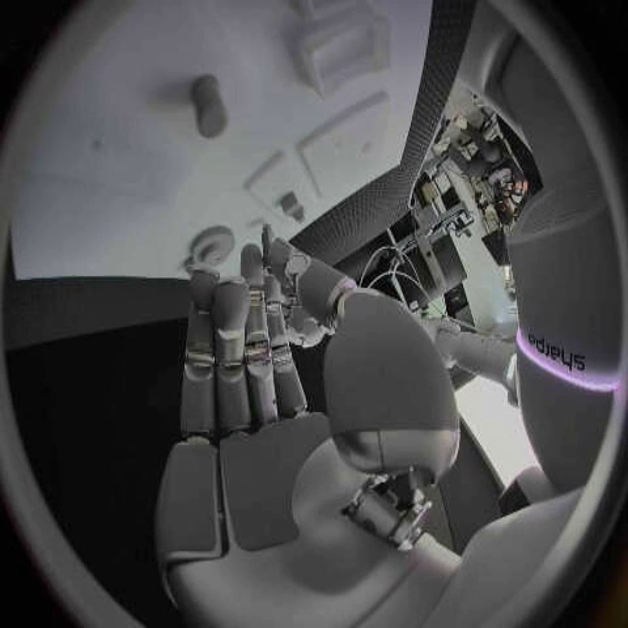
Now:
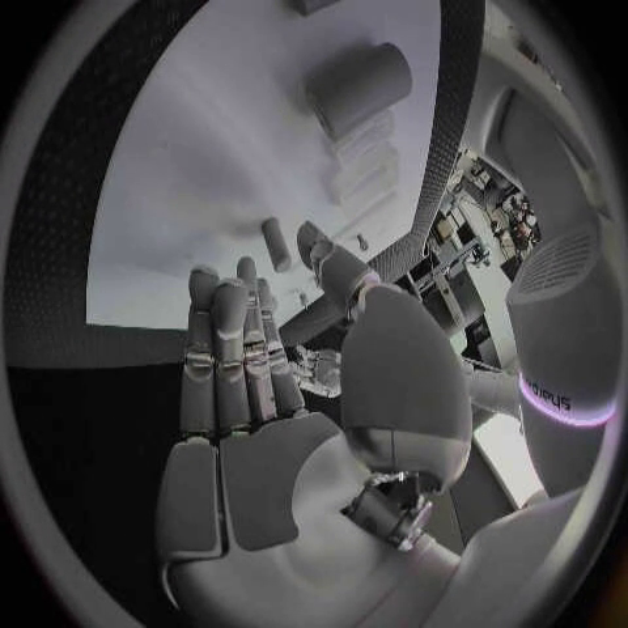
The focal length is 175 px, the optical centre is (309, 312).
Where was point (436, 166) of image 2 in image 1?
[434, 82]
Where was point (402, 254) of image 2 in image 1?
[387, 197]
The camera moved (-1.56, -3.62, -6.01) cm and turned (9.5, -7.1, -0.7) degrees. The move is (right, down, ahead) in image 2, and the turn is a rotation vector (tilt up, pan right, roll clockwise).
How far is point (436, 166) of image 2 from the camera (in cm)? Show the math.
In image 1: (434, 82)
Lens distortion: too large to triangulate
Depth by eye ≈ 18.6 cm
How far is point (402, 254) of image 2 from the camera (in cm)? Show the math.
In image 1: (387, 197)
Lens distortion: too large to triangulate
Depth by eye ≈ 45.1 cm
